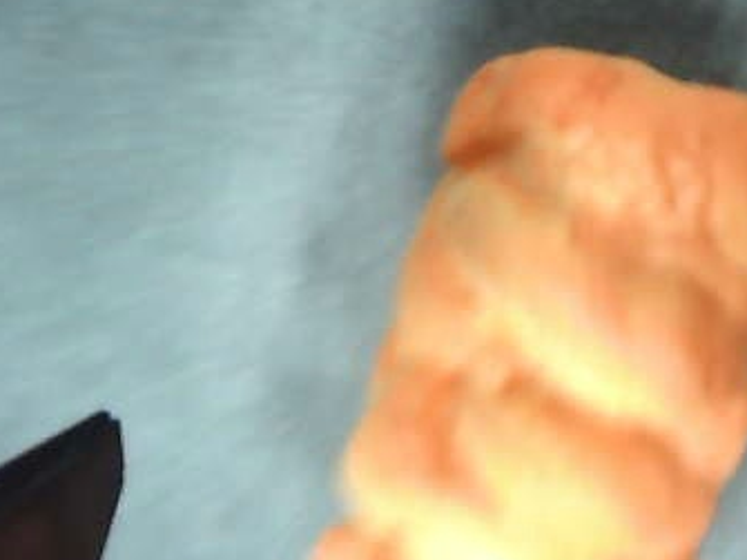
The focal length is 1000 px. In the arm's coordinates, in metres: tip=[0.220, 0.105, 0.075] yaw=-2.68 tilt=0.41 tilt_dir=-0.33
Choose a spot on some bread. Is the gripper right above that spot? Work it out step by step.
Bread: at (625, 226)
Where the gripper would land: (476, 441)
Error right in the picture ~ 0.016 m
Error up in the picture ~ 0.026 m
Picture right, in the arm's axes = (cos(yaw), sin(yaw)) = (cos(-2.68), sin(-2.68)) = (-0.895, -0.445)
Picture up, in the arm's axes = (-sin(yaw), cos(yaw)) = (0.445, -0.895)
Move = error right * picture right + error up * picture up = 0.016 * (-0.895, -0.445) + 0.026 * (0.445, -0.895) = (-0.003, -0.030) m
Target = tip + move = (0.220, 0.105) + (-0.003, -0.030) = (0.217, 0.075) m
Distance to move = sqrt((-0.003)**2 + (-0.030)**2) = 0.030 m
Lined up (within 0.02 m)? 0.030 >= 0.02, so no
